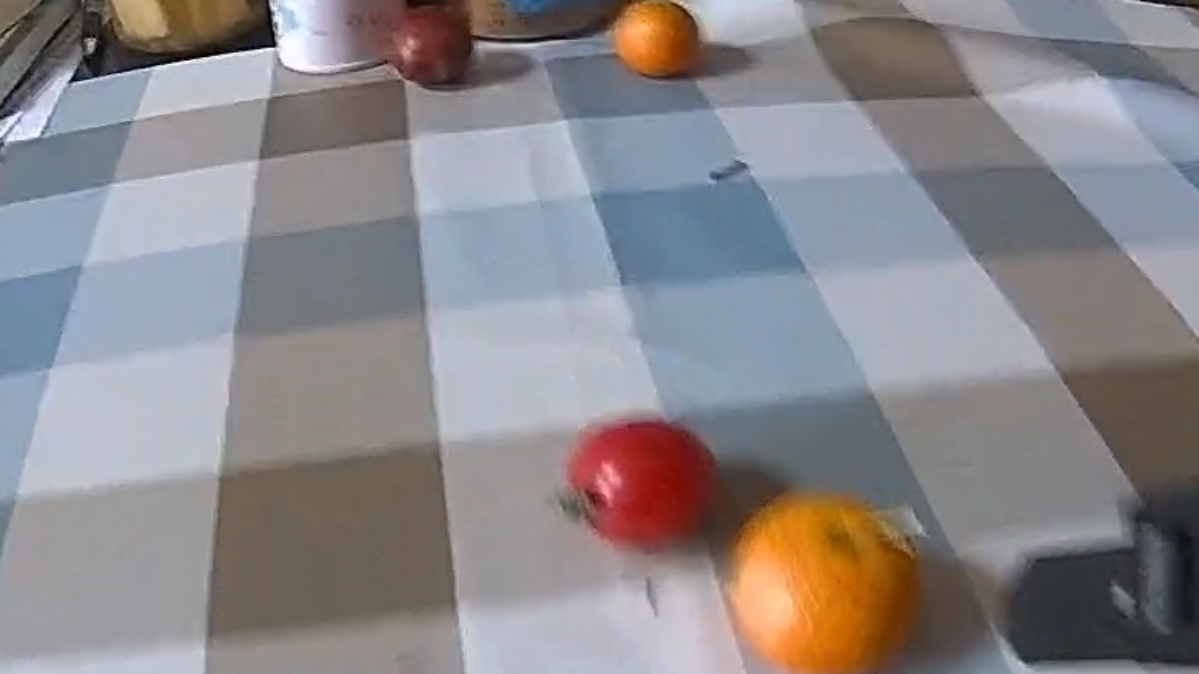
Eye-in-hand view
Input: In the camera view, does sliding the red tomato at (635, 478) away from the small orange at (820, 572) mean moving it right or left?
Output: Left
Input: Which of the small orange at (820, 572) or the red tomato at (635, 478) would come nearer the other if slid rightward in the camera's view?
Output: The red tomato
